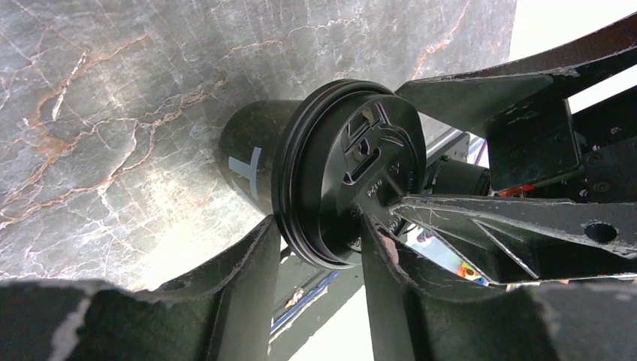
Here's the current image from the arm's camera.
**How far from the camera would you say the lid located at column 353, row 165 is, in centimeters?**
14.2 centimeters

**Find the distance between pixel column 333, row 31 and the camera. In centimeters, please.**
24.6 centimeters

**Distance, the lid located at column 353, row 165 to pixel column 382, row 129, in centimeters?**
2.3 centimeters

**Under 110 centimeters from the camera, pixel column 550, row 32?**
yes

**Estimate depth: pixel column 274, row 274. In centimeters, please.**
12.7 centimeters

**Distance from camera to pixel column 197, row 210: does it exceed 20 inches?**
no

